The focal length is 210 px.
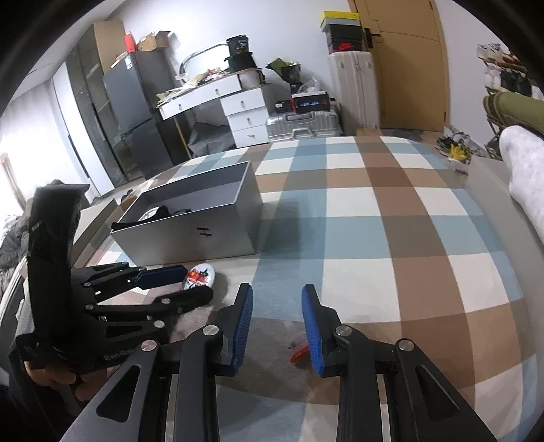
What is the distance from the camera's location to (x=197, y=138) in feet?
5.647

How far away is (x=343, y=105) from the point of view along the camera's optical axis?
1.188 m

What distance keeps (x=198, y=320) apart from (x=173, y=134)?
2.071 m

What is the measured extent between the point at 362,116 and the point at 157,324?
1569 millimetres

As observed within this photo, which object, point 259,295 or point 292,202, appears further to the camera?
point 292,202

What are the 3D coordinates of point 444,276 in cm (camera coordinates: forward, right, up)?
(14.2, 15.0, -3.6)

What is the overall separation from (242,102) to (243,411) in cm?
167.8

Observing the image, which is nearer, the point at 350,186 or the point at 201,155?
the point at 350,186

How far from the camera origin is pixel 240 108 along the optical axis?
1.367 meters

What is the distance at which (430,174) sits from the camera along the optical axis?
258 mm

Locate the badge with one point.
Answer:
(200, 275)

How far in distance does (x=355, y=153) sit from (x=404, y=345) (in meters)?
0.361

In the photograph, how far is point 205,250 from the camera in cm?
21.3

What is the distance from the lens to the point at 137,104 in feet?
4.312

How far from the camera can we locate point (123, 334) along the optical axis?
0.303 feet

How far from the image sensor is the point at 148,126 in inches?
58.63

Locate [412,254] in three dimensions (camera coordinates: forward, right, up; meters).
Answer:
(0.169, 0.128, -0.018)
